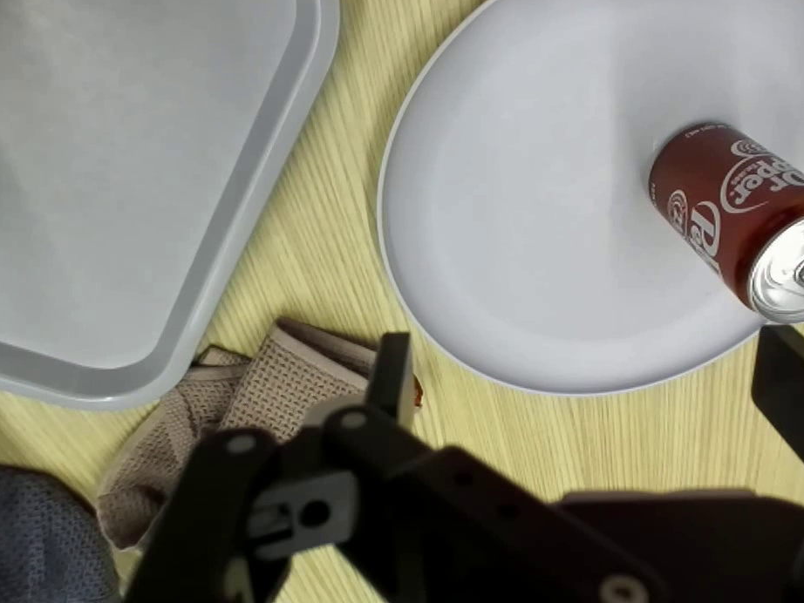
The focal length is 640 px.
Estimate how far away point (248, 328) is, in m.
0.37
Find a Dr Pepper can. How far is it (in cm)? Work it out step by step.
Pixel: (760, 224)
Opposite edges: (720, 276), (793, 167)
Size in the image = √((793 - 720)² + (276 - 167)²) = 131 px
Physical size ≈ 5.5 cm
Depth = focal length · physical size / size in the image = 640 · 5.5 / 131 = 26.9 cm
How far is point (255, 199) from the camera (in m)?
0.31
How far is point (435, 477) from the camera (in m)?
0.09
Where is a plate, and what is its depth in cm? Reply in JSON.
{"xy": [510, 193], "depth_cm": 34.0}
